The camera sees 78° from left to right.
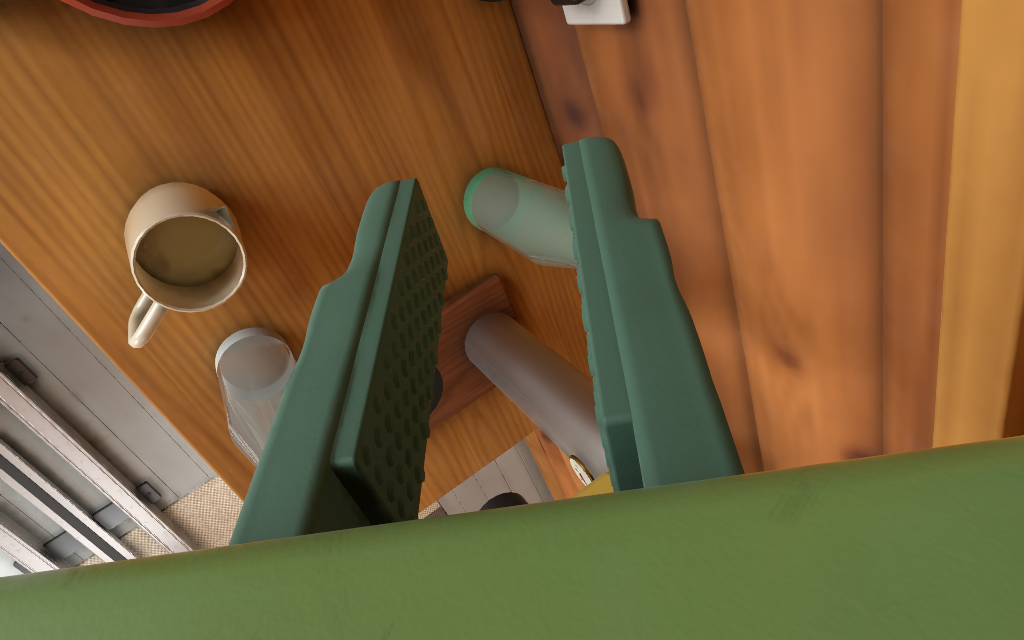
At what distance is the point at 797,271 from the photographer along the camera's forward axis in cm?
50.7

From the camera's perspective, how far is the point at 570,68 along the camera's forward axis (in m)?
0.65

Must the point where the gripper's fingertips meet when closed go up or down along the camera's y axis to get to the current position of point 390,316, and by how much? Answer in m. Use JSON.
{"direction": "down", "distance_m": 0.032}

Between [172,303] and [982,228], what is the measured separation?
51.4 centimetres

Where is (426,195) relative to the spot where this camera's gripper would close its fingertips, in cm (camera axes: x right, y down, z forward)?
(-9.0, -10.1, 53.5)

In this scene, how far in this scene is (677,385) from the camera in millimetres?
71

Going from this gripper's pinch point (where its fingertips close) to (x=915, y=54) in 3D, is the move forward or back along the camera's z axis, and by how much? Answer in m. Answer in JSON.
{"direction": "forward", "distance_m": 0.200}

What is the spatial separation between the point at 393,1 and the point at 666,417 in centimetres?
62.0

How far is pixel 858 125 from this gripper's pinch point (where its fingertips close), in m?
0.36

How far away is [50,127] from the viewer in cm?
50.2

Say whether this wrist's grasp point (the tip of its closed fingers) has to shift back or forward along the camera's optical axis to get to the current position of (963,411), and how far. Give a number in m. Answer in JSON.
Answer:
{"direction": "forward", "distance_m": 0.071}

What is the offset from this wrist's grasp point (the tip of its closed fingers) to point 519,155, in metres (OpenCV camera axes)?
(0.011, -0.154, 0.572)

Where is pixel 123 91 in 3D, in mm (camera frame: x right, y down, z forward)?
(-319, -187, 516)

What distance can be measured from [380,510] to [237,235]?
46.8 centimetres

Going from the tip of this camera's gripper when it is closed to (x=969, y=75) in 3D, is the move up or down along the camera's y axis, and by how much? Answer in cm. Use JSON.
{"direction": "up", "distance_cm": 2.7}

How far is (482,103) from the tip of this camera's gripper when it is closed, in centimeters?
56.4

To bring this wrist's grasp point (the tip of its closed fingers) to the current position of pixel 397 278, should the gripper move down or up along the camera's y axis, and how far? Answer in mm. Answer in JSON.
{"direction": "down", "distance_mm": 26}

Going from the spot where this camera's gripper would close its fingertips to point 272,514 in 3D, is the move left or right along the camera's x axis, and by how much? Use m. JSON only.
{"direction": "left", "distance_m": 0.025}

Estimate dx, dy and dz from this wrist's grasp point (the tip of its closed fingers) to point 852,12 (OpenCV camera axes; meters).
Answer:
(0.200, -0.146, 0.223)

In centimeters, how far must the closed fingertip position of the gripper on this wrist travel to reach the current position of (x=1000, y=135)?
12.5
